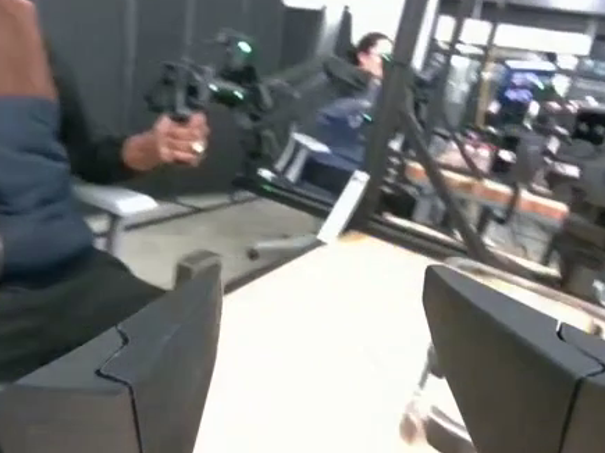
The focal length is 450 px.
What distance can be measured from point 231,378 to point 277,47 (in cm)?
373.7

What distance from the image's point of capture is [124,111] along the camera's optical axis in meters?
2.682

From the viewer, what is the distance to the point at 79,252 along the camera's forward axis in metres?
0.776

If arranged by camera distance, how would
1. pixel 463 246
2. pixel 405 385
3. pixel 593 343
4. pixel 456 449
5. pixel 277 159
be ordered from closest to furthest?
pixel 593 343 → pixel 456 449 → pixel 405 385 → pixel 463 246 → pixel 277 159

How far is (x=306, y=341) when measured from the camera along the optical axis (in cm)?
45.0

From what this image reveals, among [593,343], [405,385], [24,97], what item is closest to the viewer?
[593,343]

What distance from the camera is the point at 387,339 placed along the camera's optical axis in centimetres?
48.7

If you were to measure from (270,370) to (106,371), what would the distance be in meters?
0.352

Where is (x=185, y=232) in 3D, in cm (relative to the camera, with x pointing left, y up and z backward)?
(74.6, -3.7, -286.2)

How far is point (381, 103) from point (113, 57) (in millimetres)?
2257

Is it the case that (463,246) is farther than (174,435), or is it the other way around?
(463,246)

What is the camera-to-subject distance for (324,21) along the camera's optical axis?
4.189 m

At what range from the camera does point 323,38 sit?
4.217 m

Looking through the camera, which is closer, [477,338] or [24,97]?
[477,338]

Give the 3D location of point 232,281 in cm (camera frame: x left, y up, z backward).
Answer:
(8.2, -6.4, -53.0)

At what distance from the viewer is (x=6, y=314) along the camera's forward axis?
0.628m

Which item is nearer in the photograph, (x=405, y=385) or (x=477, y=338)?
(x=477, y=338)

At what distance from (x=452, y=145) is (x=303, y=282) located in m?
1.687

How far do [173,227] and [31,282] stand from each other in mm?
2225

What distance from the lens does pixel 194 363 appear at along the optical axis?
0.083 metres

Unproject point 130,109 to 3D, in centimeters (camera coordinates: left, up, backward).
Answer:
(105.2, 71.8, -269.8)

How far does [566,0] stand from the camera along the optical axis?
153.24 inches
